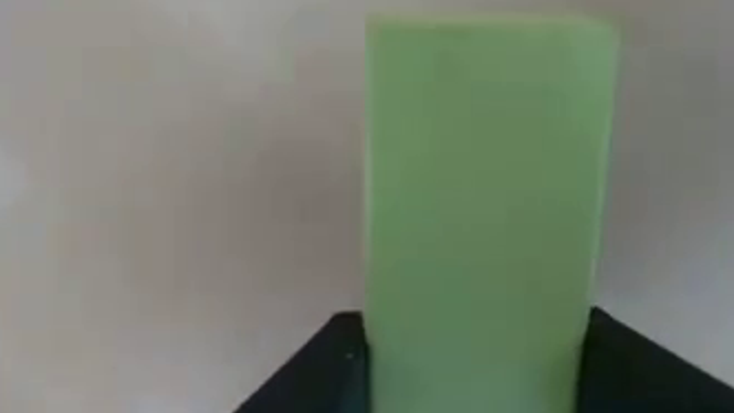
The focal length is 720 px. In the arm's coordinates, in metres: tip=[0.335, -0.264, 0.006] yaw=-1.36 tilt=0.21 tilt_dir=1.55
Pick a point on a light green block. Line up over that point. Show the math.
Light green block: at (491, 213)
Going straight down, the gripper lands at: (466, 352)
Error right in the picture ≈ 0.003 m
Error up in the picture ≈ 0.025 m
Picture right, in the arm's axes = (cos(yaw), sin(yaw)) = (cos(-1.36), sin(-1.36)) = (0.209, -0.978)
Picture up, in the arm's axes = (-sin(yaw), cos(yaw)) = (0.978, 0.209)
Move = error right * picture right + error up * picture up = 0.003 * (0.209, -0.978) + 0.025 * (0.978, 0.209) = (0.025, 0.002) m
New position = tip + move = (0.335, -0.264) + (0.025, 0.002) = (0.360, -0.262) m
Distance to move = sqrt(0.025^2 + 0.002^2) = 0.025 m
Lined up before the move (within 0.02 m)? 0.025 >= 0.02, so no
